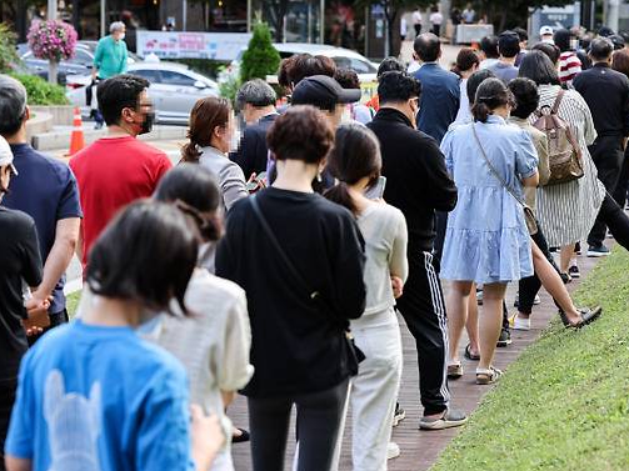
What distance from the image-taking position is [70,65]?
38.3 m

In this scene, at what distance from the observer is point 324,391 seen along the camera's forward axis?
532 centimetres

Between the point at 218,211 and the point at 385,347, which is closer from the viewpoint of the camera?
the point at 218,211

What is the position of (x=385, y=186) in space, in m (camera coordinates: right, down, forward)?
(0.38, -0.26, 7.68)

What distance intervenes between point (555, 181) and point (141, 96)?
444 cm

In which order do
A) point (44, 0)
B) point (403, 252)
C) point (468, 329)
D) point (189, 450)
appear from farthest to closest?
1. point (44, 0)
2. point (468, 329)
3. point (403, 252)
4. point (189, 450)

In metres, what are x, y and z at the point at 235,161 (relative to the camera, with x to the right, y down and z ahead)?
(-0.44, -0.41, 8.11)

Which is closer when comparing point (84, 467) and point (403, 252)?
point (84, 467)

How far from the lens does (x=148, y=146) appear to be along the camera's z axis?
6.92m

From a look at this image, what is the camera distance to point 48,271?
248 inches

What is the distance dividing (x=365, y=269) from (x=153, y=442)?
112 inches

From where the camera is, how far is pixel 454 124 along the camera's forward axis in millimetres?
10412

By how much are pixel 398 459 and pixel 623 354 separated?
5.32 feet

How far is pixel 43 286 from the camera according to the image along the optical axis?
6208mm

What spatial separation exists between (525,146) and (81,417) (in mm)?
5691

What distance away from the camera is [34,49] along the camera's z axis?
102ft

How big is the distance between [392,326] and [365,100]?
10.8 m

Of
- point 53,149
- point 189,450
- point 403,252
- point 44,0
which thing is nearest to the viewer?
point 189,450

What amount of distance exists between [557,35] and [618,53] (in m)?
2.35

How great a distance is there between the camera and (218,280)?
428 cm

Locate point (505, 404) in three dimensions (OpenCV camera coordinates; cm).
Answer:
(109, 96, 824)

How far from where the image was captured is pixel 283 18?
54092 mm

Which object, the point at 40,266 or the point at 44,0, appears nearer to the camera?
the point at 40,266
